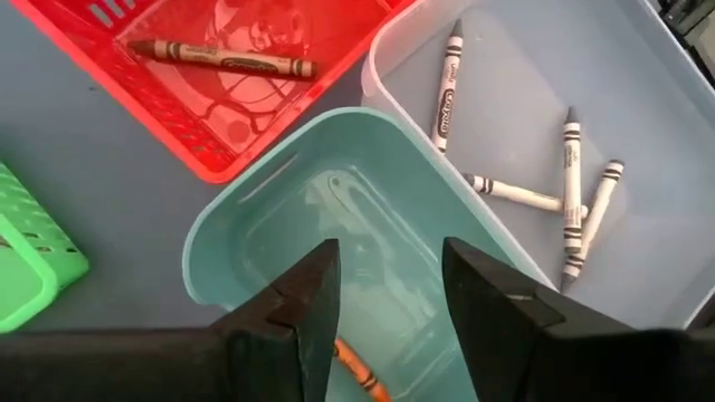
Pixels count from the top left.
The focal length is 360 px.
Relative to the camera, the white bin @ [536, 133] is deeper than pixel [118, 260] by 4 cm.
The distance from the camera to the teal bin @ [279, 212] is 19 cm.
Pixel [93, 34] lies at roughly 16 cm from the camera.
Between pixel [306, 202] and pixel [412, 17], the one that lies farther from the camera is pixel [306, 202].
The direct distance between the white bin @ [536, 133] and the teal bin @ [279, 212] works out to 16 cm.
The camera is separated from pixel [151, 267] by 18 cm.
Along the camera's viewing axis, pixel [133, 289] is 18 cm out.
